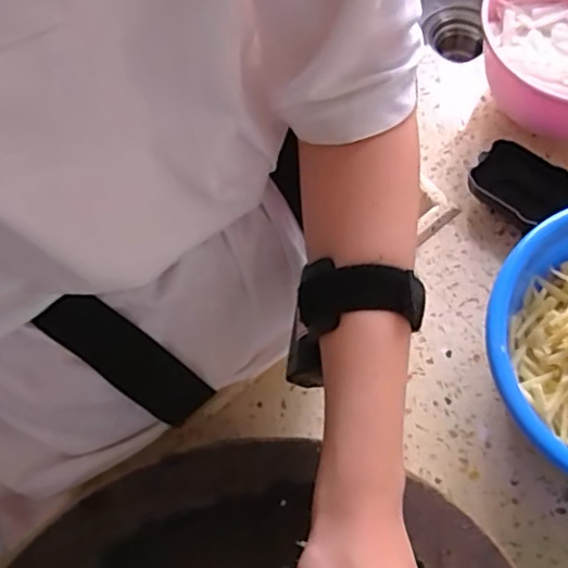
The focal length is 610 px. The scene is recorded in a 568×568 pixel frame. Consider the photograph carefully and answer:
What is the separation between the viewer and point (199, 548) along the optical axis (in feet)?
1.119

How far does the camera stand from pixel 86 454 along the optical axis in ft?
1.277

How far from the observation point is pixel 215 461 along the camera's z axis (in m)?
0.365

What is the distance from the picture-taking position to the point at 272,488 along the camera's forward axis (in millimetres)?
351

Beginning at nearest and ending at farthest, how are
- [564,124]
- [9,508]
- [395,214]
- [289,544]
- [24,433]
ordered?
[395,214], [289,544], [24,433], [564,124], [9,508]

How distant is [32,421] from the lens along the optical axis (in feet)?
1.196

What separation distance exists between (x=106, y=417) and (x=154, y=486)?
0.049 metres

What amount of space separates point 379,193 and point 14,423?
0.242m

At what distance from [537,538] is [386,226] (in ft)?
0.750

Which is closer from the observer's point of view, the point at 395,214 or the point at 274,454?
the point at 395,214

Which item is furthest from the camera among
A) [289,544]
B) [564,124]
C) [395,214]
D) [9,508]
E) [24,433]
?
[9,508]

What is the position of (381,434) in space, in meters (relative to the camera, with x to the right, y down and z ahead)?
(0.045, 0.069, 0.266)

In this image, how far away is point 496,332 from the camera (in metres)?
0.355

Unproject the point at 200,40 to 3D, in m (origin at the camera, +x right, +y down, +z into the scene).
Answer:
(-0.028, -0.087, 0.247)

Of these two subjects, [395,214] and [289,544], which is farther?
[289,544]

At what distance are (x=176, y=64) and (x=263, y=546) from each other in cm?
24.7

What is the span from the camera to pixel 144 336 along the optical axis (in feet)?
1.105

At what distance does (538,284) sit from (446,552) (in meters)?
0.192

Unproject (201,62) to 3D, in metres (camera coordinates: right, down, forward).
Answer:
(-0.028, -0.082, 0.255)

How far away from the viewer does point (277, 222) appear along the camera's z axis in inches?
14.13

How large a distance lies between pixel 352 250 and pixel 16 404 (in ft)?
0.677

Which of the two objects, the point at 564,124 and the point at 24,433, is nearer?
the point at 24,433

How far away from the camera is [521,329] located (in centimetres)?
39.8
